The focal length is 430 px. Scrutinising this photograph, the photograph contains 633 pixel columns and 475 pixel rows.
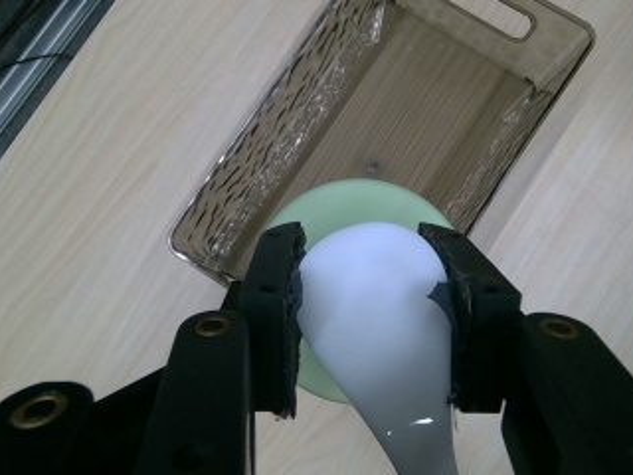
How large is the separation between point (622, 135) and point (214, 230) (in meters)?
0.33

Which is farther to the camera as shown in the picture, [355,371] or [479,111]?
[479,111]

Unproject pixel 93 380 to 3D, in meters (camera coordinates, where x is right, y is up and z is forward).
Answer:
(-0.178, -0.115, 0.343)

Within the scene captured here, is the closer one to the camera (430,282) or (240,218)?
(430,282)

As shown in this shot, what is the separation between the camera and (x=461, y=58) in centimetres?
34.2

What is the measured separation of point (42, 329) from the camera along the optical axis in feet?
1.15

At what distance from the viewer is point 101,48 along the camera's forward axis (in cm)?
36.9

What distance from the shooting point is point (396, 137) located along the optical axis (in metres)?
0.34

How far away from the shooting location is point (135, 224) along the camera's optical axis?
35.3cm

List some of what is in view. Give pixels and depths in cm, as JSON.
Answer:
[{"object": "bin", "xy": [299, 127], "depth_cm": 34.5}, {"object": "white cap", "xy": [376, 297], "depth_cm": 8.9}]

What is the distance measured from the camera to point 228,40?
1.182 ft

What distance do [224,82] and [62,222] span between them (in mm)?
178

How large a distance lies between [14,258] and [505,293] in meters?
0.40

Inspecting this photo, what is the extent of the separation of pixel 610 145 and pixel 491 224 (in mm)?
112

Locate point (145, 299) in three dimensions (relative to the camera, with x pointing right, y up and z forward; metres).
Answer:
(-0.137, -0.050, 0.347)

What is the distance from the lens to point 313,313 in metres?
0.09

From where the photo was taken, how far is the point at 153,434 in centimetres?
5.0

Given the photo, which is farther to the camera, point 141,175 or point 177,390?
point 141,175
